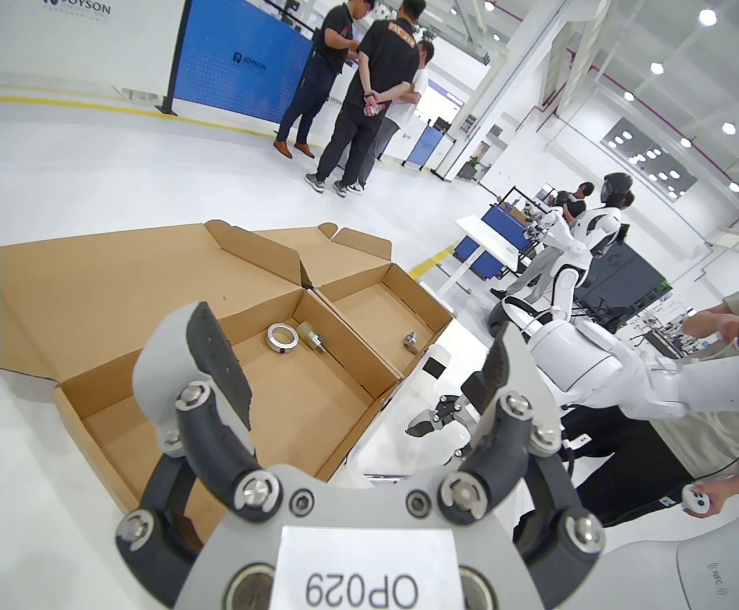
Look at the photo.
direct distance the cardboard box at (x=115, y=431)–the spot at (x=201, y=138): 9.0 feet.
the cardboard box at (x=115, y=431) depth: 0.8 feet.
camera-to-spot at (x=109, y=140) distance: 5.3 feet.
